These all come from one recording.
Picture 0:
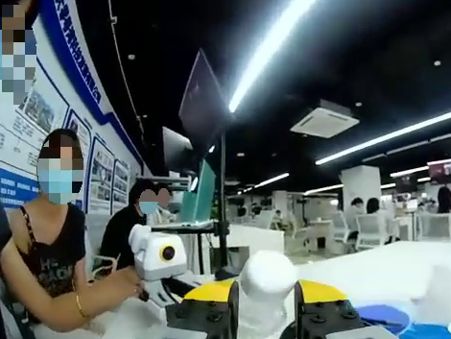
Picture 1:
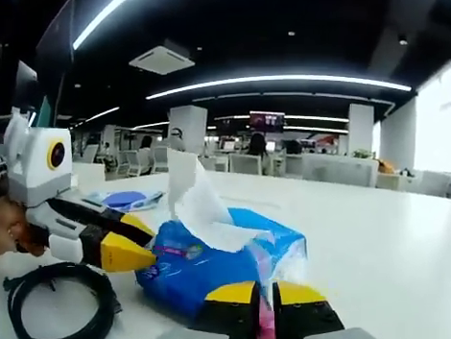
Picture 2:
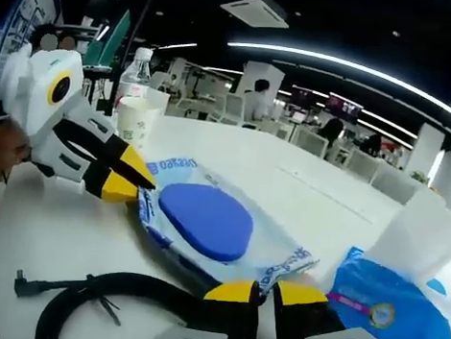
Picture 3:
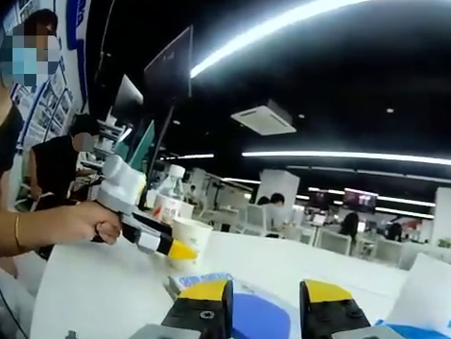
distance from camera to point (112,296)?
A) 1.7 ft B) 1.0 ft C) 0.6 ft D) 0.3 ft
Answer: C
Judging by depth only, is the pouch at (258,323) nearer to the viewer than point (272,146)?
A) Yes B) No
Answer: A
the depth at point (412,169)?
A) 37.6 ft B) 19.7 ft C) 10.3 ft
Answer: C
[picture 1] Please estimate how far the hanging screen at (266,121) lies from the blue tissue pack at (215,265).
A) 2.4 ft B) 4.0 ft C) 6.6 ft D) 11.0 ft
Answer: D
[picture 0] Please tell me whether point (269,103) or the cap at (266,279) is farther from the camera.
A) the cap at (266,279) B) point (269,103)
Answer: B
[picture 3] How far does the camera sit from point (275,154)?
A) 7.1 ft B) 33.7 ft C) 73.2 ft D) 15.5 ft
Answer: D
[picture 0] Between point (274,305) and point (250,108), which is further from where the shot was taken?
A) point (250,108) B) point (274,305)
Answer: A
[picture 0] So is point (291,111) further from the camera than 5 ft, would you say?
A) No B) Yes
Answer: B
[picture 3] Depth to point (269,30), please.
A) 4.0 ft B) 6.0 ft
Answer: B
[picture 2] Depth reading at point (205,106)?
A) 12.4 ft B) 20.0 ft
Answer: A
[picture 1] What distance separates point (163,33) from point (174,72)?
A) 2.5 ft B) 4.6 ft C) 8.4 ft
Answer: B
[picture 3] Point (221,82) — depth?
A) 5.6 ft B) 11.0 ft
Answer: B
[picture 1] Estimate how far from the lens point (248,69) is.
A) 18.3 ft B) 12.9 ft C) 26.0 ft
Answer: B
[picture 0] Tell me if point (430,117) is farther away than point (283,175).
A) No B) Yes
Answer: A
